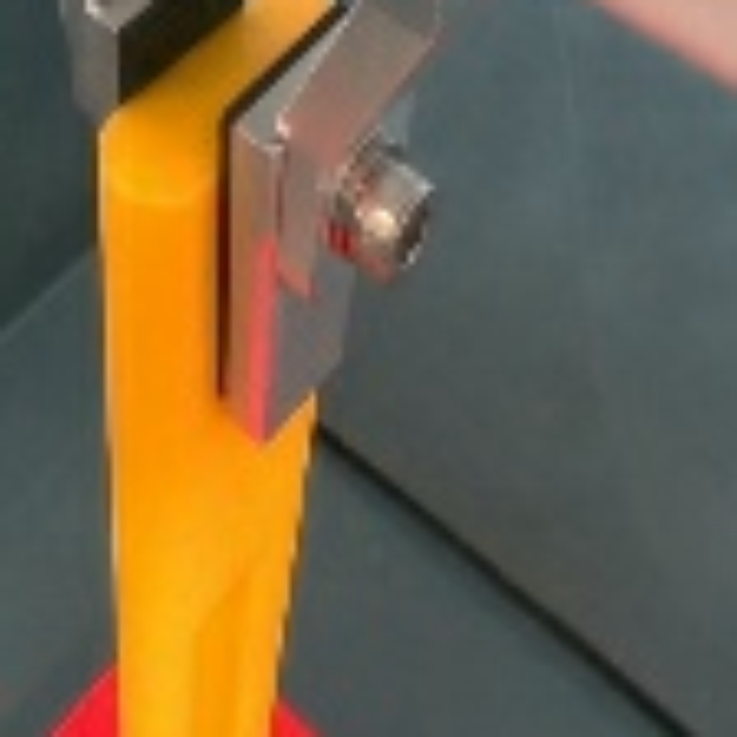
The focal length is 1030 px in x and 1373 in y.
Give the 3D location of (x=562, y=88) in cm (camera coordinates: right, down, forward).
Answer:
(6.6, -7.3, 39.5)

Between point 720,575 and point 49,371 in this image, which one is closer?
point 720,575

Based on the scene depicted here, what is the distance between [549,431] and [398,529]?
6.2cm

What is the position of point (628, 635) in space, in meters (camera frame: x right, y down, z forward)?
(0.090, 0.071, 0.379)

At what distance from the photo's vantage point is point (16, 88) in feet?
1.30

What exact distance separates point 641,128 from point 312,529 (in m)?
0.16

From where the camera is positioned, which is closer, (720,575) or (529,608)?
(720,575)

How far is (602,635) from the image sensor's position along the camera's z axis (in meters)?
0.38

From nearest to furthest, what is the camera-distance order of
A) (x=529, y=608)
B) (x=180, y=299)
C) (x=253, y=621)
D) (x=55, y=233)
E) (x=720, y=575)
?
(x=180, y=299), (x=253, y=621), (x=720, y=575), (x=529, y=608), (x=55, y=233)

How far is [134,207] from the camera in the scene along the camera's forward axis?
0.12 m

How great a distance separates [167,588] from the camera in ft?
0.56

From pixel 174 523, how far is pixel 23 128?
0.28 metres

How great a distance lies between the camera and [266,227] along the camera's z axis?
0.417 feet

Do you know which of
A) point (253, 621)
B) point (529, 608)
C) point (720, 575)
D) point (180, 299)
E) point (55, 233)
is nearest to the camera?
point (180, 299)

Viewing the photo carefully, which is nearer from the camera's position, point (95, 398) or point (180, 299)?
point (180, 299)

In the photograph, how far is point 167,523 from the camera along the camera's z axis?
0.16 metres

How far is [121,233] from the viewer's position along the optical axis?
12.8 cm

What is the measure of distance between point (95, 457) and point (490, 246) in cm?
16.1

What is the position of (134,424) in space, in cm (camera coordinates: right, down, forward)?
(-3.4, 0.6, 14.8)

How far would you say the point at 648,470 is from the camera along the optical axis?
1.247ft

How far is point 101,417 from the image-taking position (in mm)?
404

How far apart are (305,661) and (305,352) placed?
228 millimetres
